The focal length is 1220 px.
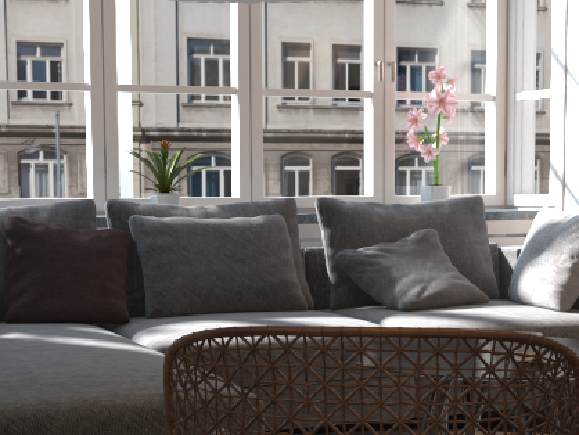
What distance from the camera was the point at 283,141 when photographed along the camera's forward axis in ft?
182

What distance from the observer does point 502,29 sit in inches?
245

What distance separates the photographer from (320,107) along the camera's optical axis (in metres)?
55.2

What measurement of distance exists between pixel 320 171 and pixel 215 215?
1974 inches

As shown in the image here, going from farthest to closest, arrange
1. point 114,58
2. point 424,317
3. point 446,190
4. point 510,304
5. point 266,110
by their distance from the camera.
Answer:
point 266,110, point 446,190, point 114,58, point 510,304, point 424,317

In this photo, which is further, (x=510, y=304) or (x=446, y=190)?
(x=446, y=190)

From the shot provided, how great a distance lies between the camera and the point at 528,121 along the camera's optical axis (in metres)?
31.9

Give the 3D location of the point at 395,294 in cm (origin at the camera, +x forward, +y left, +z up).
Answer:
(488, -42, -31)

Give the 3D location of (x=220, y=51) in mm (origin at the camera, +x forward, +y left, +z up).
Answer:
(55681, 3071, 7368)

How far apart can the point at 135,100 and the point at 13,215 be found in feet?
170

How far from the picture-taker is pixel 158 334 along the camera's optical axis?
4214mm

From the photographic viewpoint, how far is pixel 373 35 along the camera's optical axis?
5.95m

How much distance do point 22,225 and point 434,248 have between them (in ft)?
5.63

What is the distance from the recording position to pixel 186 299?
466cm

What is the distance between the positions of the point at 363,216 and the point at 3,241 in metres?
1.53

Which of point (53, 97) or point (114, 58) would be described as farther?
point (53, 97)

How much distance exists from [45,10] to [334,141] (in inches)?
598

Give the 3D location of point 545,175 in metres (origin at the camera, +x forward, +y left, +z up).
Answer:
(50.79, -10.54, 1.71)

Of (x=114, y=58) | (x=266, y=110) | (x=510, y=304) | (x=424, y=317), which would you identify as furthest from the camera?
(x=266, y=110)

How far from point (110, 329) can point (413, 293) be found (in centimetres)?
120

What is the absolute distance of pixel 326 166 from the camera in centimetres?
5509

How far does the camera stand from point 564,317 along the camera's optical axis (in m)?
4.68
